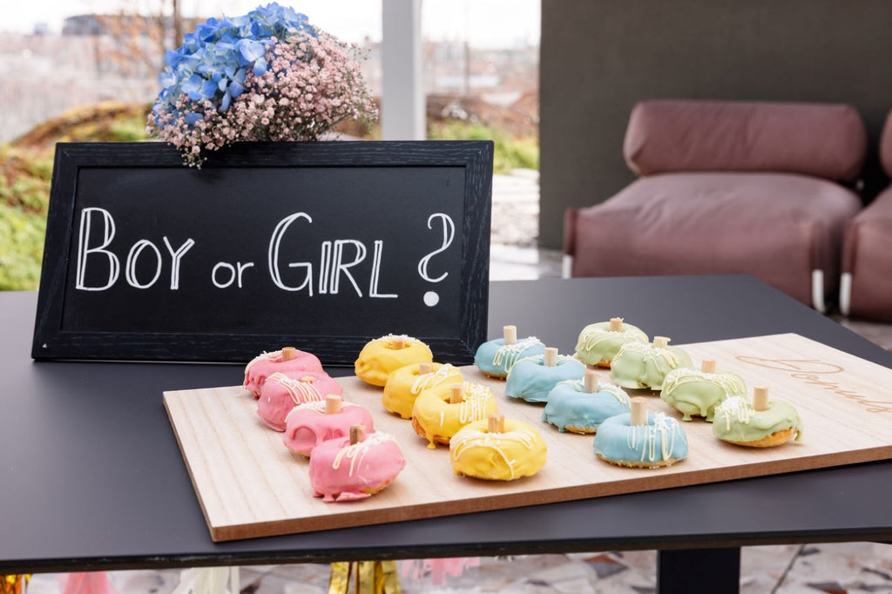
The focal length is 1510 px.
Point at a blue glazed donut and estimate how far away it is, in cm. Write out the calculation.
Position in the image: (641, 442)
Edge pixels: (595, 441), (686, 442)
Size in the image = √((686 − 595)² + (442 − 441)²) = 91 px
Physical size ≈ 7.2 cm
Depth = focal length × physical size ÷ size in the image = 1510 × 7.2 ÷ 91 = 119.5 cm
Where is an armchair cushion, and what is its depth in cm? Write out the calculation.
Position in the image: (717, 228)
Edge pixels: (564, 231), (854, 215)
Size in the image = √((854 − 564)² + (231 − 215)²) = 290 px
Physical size ≈ 77.3 cm
Depth = focal length × physical size ÷ size in the image = 1510 × 77.3 ÷ 290 = 402.5 cm
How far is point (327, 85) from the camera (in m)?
1.528
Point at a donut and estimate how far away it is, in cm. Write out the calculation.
Position in the image: (354, 467)
Edge pixels: (309, 480), (402, 453)
Size in the image = √((402 − 309)² + (480 − 453)²) = 97 px
Physical size ≈ 7.3 cm
Depth = focal length × physical size ÷ size in the image = 1510 × 7.3 ÷ 97 = 113.6 cm
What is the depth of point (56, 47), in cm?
511.9
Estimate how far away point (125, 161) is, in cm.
155.7
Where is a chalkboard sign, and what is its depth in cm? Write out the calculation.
Position in the image: (264, 249)
Edge pixels: (43, 263), (489, 234)
Size in the image = √((489 − 43)² + (263 − 234)²) = 447 px
Physical size ≈ 45.2 cm
Depth = focal length × physical size ÷ size in the image = 1510 × 45.2 ÷ 447 = 152.7 cm
